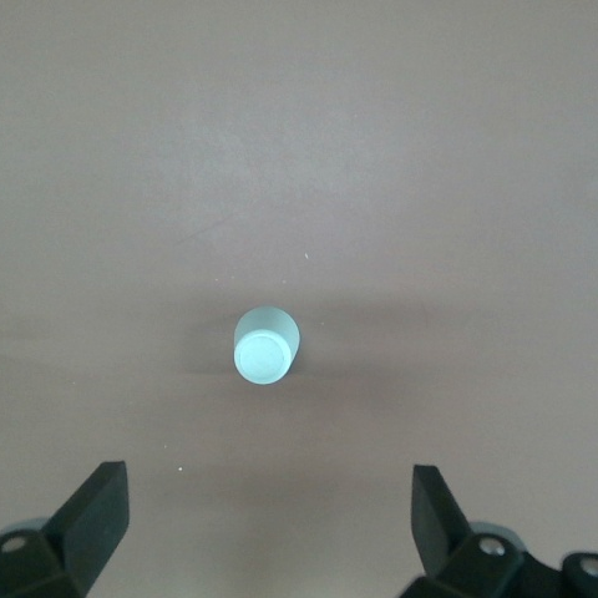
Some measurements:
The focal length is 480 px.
Operator: Does the light blue cup lie closer than 0.6 meters to the tips of the claw? Yes or no?
Robot: Yes.
